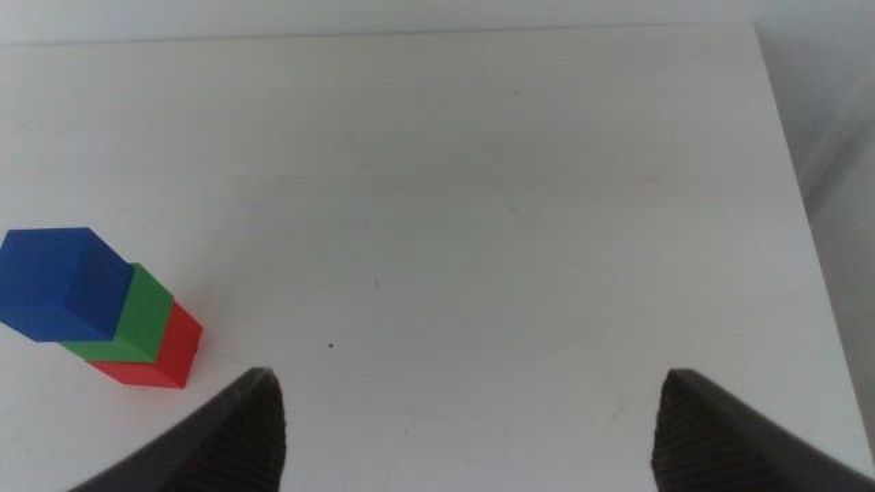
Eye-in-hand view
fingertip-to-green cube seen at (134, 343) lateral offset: Left: 0.202 meters.
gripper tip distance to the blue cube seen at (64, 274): 0.317 meters.
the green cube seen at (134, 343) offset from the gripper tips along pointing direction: 0.252 meters.
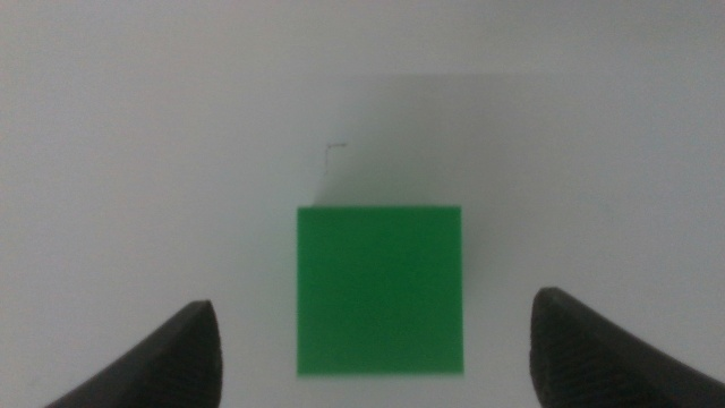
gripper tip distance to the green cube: 0.032 meters.
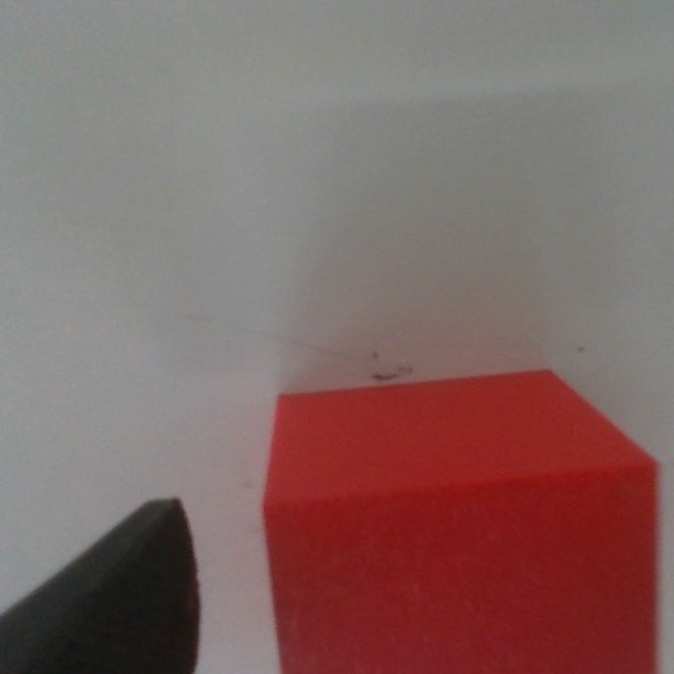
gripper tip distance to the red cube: 0.019 meters.
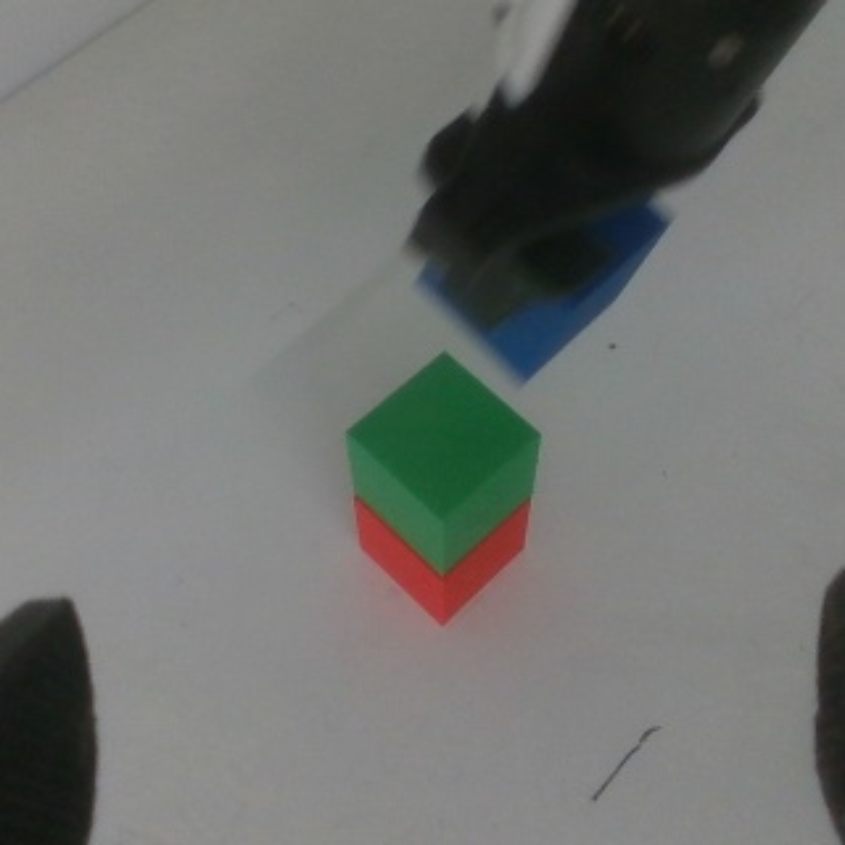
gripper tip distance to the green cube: 0.289 meters.
